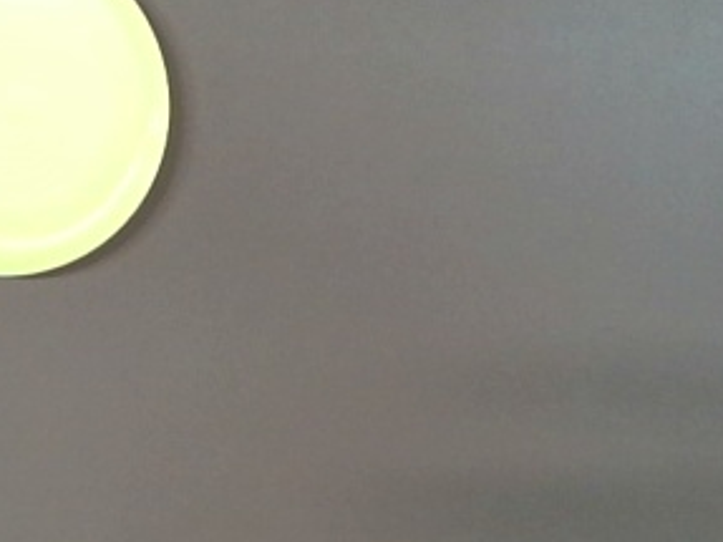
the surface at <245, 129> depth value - 54.0 centimeters
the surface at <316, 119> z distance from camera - 54.4 centimeters
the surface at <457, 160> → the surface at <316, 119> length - 8.2 centimeters
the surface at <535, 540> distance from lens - 60.0 centimeters
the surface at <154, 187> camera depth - 53.7 centimeters
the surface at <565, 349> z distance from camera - 58.4 centimeters
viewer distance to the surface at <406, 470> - 58.3 centimeters
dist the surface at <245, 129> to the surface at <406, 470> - 22.0 centimeters
